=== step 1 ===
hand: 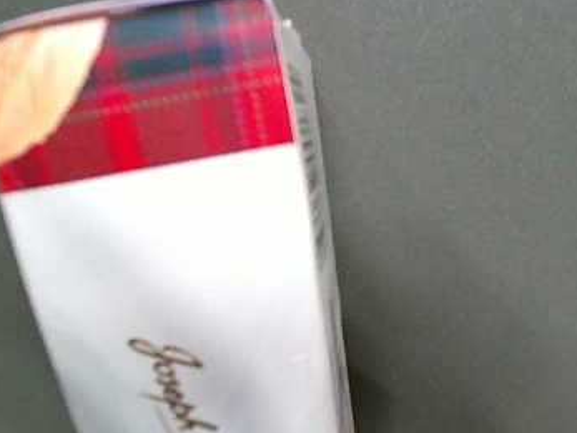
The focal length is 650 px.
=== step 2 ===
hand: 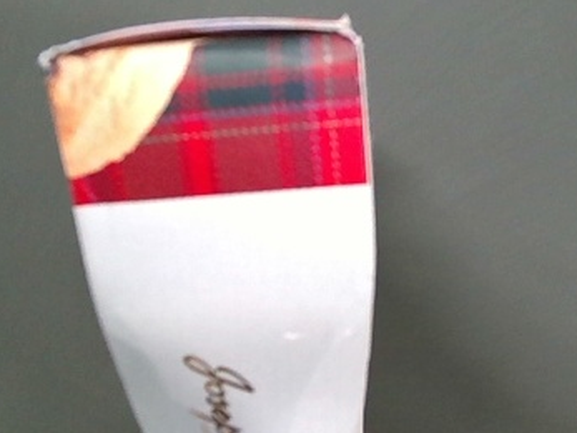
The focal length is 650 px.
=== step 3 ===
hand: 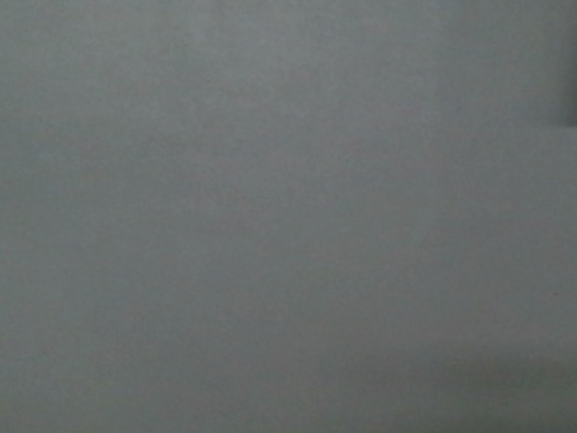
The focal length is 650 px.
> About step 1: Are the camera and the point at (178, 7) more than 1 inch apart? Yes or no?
yes
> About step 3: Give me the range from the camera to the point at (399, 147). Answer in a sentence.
It's about 22.4 inches away.
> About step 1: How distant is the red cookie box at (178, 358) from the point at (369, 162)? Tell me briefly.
3.4 inches or so.
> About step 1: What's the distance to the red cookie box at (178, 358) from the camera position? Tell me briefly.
Close to 3.5 inches.
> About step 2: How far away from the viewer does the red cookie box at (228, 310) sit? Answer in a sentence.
That's 3.1 inches.
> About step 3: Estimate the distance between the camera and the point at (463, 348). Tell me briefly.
Around 22.7 inches.
